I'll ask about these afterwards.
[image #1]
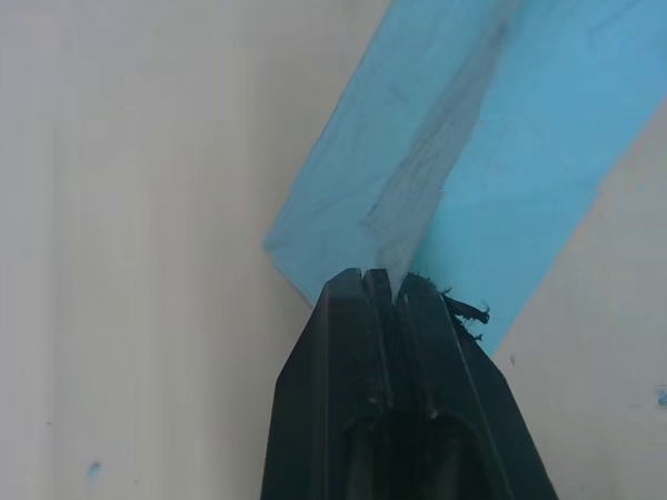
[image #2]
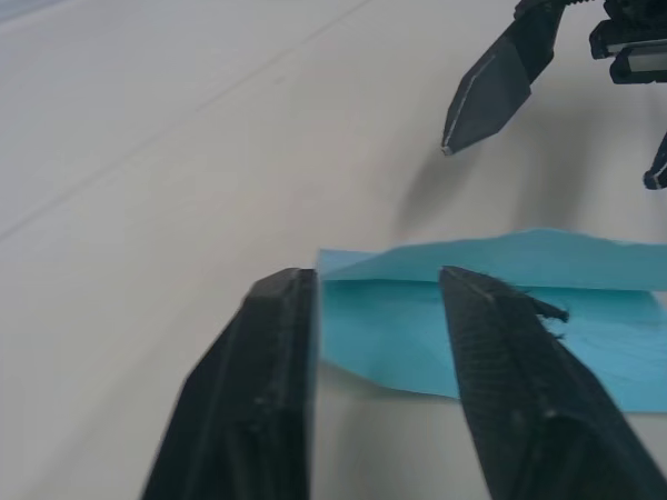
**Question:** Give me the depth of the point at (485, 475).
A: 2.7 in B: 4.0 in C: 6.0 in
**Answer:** A

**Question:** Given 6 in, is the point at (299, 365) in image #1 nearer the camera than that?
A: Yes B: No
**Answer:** A

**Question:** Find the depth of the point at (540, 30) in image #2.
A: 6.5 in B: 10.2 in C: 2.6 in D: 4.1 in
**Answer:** A

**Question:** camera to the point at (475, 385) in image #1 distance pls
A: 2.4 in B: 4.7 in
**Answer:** A

